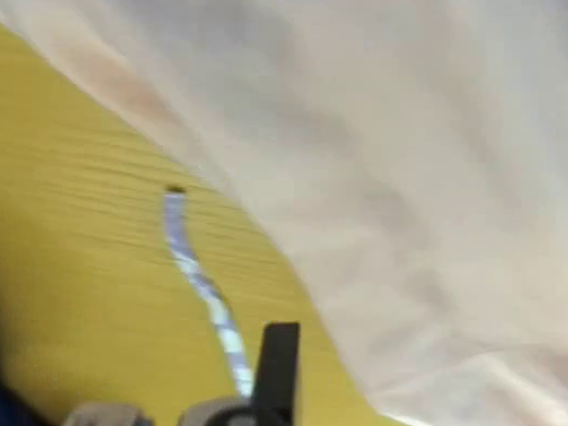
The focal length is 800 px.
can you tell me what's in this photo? it's a blurry close-up of a yellowish wood-grain surface with a big pale cloth on it, a thin purple and white strip next to the cloth, and some dark and greyish parts at the bottom edge that are probably the gripper.
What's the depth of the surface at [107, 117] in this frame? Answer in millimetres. 353
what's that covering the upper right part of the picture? it looks like a piece of pale, whitish-pink cloth.
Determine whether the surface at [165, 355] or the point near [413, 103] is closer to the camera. point near [413, 103]
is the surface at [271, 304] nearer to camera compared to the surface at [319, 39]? No
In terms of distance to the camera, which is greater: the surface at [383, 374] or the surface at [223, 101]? surface at [383, 374]
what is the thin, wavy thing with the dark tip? it's a narrow light purple and white strip that looks like a cord or ribbon, but it's too blurry to be sure.
